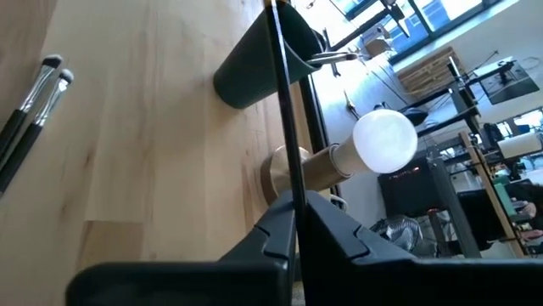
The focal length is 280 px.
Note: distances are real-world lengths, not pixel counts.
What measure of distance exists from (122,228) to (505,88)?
3401 millimetres

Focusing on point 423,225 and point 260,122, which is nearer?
point 260,122

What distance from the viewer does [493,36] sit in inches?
163.47

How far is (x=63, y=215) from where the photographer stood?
0.552 ft

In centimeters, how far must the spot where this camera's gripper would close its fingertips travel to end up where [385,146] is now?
15.2

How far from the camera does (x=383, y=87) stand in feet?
14.175

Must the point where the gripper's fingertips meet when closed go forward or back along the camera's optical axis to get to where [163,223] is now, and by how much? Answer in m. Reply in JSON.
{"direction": "forward", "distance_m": 0.102}

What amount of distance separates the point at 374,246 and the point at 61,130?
213 millimetres

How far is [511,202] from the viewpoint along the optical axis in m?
2.251

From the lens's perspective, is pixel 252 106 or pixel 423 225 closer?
pixel 252 106

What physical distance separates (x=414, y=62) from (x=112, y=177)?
17.822 feet

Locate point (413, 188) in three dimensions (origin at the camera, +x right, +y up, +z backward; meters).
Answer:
(1.255, -0.325, -2.519)

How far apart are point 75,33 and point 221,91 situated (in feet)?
0.450

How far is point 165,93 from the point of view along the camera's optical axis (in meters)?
0.261

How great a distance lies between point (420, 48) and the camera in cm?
473.2

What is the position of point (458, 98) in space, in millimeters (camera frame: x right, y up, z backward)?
(1940, 585, -2917)

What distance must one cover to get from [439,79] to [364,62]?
5.406 ft

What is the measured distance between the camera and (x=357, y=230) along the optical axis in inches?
2.75

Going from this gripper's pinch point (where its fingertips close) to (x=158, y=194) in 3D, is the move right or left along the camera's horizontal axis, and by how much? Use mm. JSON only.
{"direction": "left", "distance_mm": 105}

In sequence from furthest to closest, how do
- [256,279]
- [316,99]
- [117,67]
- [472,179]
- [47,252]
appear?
1. [472,179]
2. [316,99]
3. [117,67]
4. [47,252]
5. [256,279]

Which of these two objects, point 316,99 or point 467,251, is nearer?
point 316,99

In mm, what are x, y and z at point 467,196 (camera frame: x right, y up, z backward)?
(1719, -397, -2467)

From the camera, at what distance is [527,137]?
2.372m

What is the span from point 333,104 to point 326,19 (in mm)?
1488

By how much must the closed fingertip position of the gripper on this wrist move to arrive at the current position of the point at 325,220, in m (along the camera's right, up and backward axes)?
(0.003, 0.000, 0.033)

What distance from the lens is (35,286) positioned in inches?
5.82

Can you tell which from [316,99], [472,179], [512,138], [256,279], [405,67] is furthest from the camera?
[405,67]
